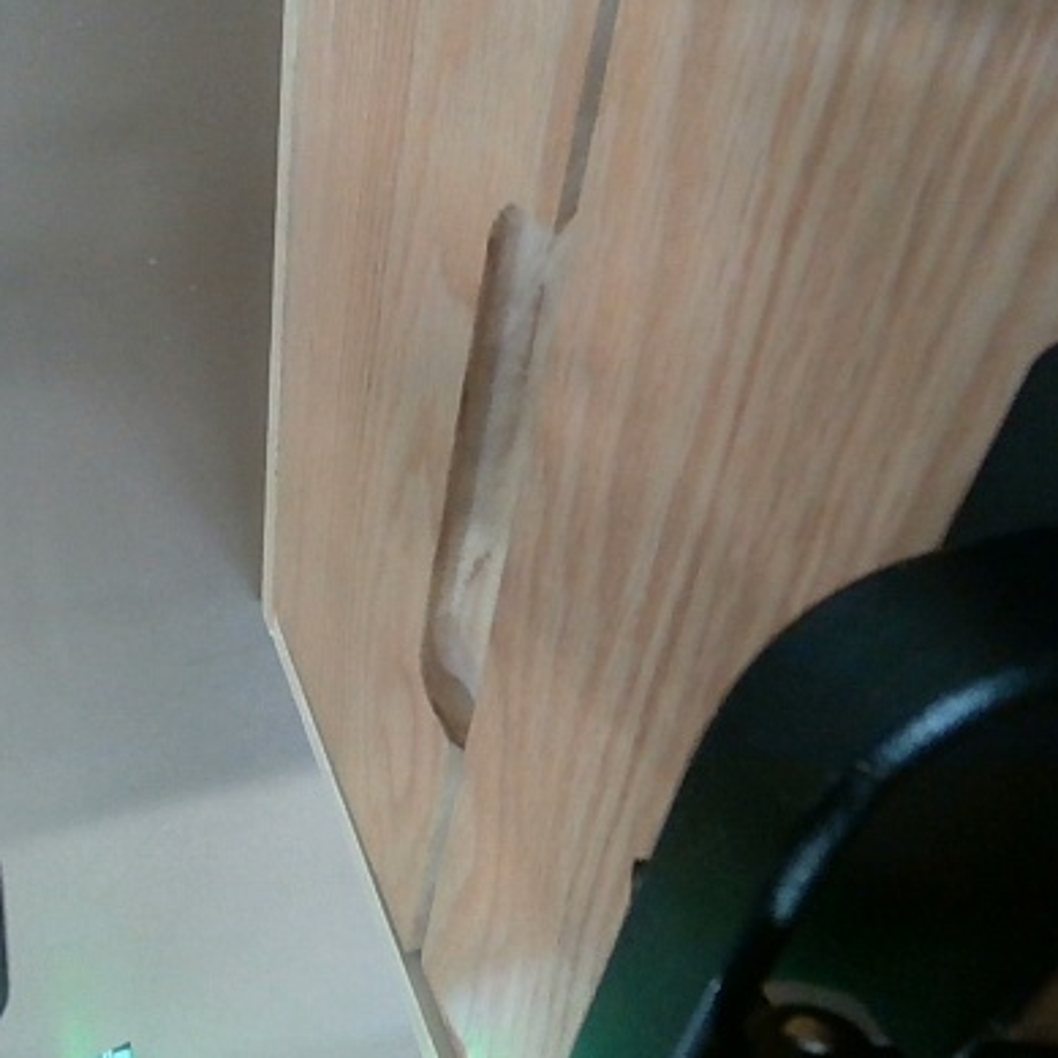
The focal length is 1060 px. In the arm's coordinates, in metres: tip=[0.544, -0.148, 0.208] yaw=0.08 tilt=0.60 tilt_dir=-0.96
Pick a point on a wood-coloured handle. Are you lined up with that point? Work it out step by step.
Wood-coloured handle: pixel (485, 474)
Going straight down, the gripper lands at: (110, 252)
Gap right in the picture ≈ 0.056 m
Gap up in the picture ≈ 0.010 m (as if seen from straight overhead; perspective puts the point's pixel below the landing spot)
Picture right, in the arm's axes = (cos(yaw), sin(yaw)) = (cos(0.08), sin(0.08)) = (0.997, 0.080)
Picture up, in the arm's axes = (-sin(yaw), cos(yaw)) = (-0.080, 0.997)
Move = gap right × picture right + gap up × picture up = 0.056 × (0.997, 0.080) + 0.010 × (-0.080, 0.997) = (0.055, 0.014) m
Goal = tip + move = (0.544, -0.148) + (0.055, 0.014) = (0.599, -0.134) m
Length of the move = √(0.055² + 0.014²) = 0.057 m
Lined up (within 0.02 m)? 0.057 ≥ 0.02, so no
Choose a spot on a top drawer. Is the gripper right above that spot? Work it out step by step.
Top drawer: pixel (923, 227)
Going straight down, the gripper lands at: (110, 252)
Gap right in the picture ≈ 0.067 m
Gap up in the picture ≈ 0.095 m
Picture right, in the arm's axes = (cos(yaw), sin(yaw)) = (cos(0.08), sin(0.08)) = (0.997, 0.080)
Picture up, in the arm's axes = (-sin(yaw), cos(yaw)) = (-0.080, 0.997)
Move = gap right × picture right + gap up × picture up = 0.067 × (0.997, 0.080) + 0.095 × (-0.080, 0.997) = (0.059, 0.100) m
Goal = tip + move = (0.544, -0.148) + (0.059, 0.100) = (0.603, -0.048) m
Length of the move = √(0.059² + 0.100²) = 0.116 m
Lined up (within 0.02 m)? 0.116 ≥ 0.02, so no
